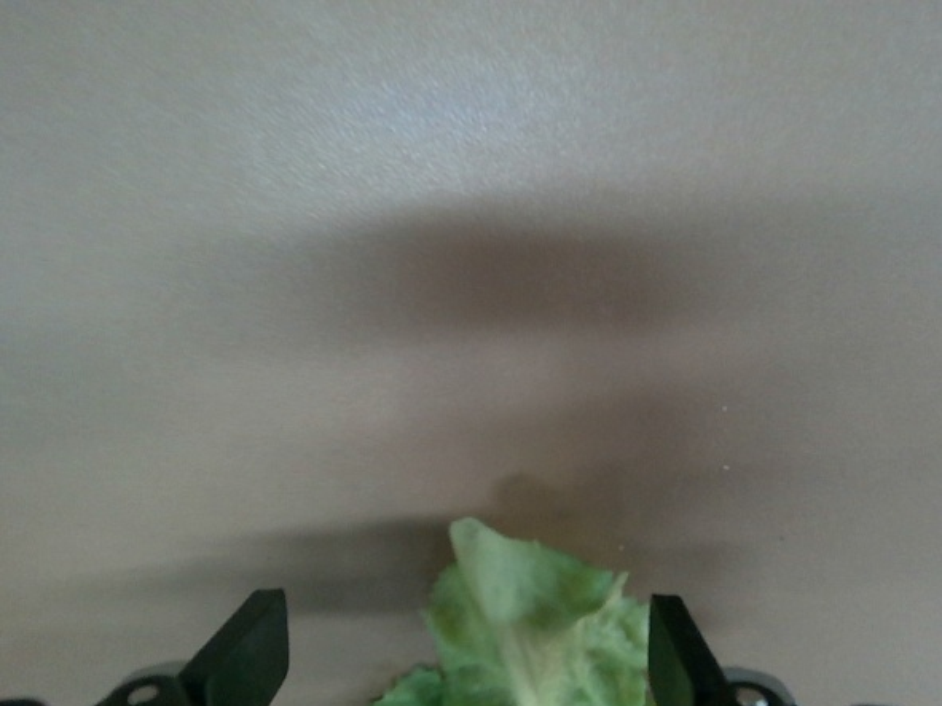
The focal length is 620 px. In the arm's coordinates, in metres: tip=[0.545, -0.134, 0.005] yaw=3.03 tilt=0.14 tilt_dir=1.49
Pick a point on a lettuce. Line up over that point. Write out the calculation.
Lettuce: at (536, 684)
Spot straight below the gripper: (473, 609)
Offset right in the picture ≈ 0.016 m
Offset up in the picture ≈ -0.012 m
Picture right, in the arm's axes = (cos(yaw), sin(yaw)) = (cos(3.03), sin(3.03)) = (-0.994, 0.111)
Picture up, in the arm's axes = (-sin(yaw), cos(yaw)) = (-0.111, -0.994)
Move = offset right × picture right + offset up × picture up = 0.016 × (-0.994, 0.111) + (-0.012) × (-0.111, -0.994) = (-0.015, 0.014) m
Goal = tip + move = (0.545, -0.134) + (-0.015, 0.014) = (0.530, -0.120) m
Length of the move = √((-0.015)² + 0.014²) = 0.021 m
Already lined up (within 0.02 m)? 0.021 ≥ 0.02, so no
